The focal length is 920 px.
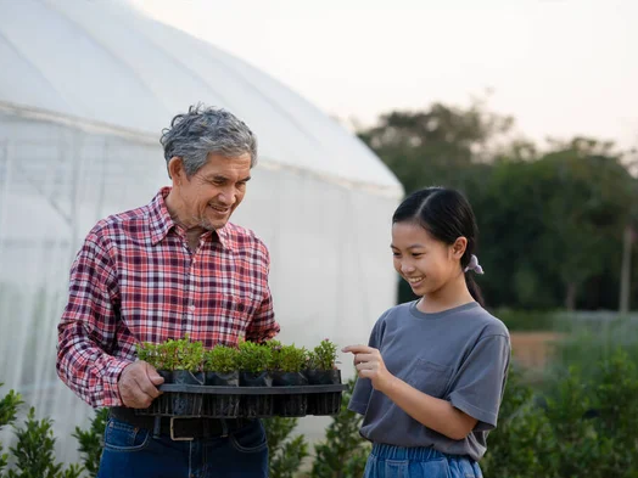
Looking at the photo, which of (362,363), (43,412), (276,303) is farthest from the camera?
(276,303)

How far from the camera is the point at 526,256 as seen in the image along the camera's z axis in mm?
24409

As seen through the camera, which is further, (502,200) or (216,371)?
(502,200)

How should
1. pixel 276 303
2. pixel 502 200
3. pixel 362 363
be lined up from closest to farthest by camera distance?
pixel 362 363 → pixel 276 303 → pixel 502 200

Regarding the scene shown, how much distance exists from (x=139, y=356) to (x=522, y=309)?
2294 cm

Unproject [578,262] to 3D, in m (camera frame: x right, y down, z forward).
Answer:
(6.51, 0.58, 23.03)

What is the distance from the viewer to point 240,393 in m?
2.22

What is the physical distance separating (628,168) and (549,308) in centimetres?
413

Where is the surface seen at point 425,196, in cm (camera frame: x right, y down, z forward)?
(28, -11, 244)

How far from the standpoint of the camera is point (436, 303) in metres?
2.46

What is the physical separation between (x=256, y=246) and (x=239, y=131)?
0.40 m

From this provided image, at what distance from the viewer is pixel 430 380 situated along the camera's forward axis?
2.33 meters

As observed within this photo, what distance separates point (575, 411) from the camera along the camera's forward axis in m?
5.10

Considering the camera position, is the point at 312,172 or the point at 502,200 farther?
the point at 502,200

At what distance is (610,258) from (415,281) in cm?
2238

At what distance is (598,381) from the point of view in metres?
7.89

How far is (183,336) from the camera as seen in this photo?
2.46 m

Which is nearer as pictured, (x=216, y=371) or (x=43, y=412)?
(x=216, y=371)

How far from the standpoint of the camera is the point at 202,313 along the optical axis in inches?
98.0

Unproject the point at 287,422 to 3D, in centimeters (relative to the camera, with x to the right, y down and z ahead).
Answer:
(-15, 91, 457)

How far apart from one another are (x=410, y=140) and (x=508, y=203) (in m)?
9.65

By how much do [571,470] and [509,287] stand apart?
2027cm

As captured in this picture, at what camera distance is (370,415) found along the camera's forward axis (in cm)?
249
